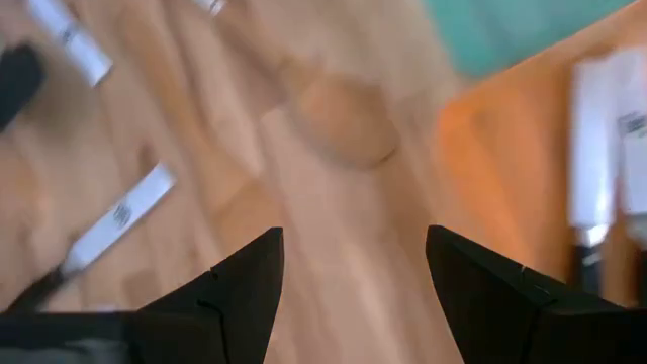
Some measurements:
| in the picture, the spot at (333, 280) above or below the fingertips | Below |
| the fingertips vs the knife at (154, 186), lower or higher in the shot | Lower |
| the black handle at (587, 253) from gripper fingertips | 22.1 centimeters |
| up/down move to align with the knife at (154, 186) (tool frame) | Down by 5.5 centimeters |
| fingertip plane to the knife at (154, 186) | 18.9 centimeters |
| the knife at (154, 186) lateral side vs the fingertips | Left |
